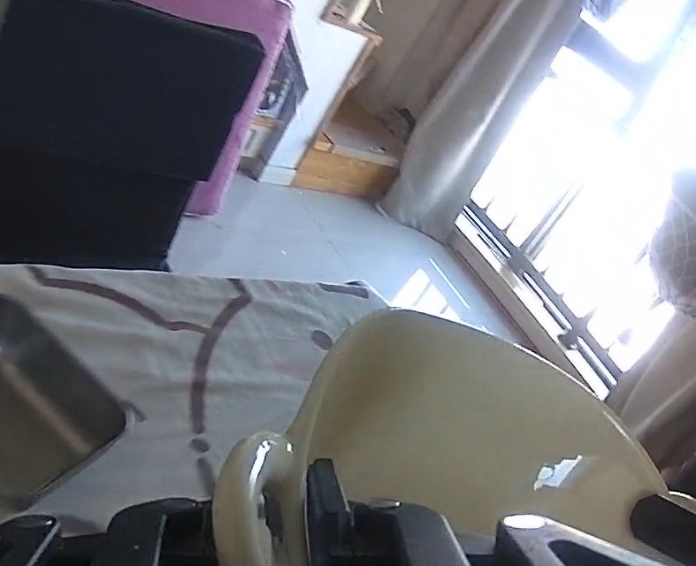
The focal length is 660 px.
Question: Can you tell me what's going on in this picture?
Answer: A gripper is at a glossy cream-coloured container over a patterned cloth, with a metal tray to the left and a bright window with curtains behind.

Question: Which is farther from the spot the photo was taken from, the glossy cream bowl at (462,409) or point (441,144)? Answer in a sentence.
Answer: Point (441,144) is more distant.

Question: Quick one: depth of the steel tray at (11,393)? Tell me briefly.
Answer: Approximately 40.2 cm.

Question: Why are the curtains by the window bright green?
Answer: They aren't green; they're beige.

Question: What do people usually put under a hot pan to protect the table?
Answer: A trivet or heat-proof mat

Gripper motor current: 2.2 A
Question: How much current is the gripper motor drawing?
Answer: 2.2 A

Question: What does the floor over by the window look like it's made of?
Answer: Shiny pale tiles

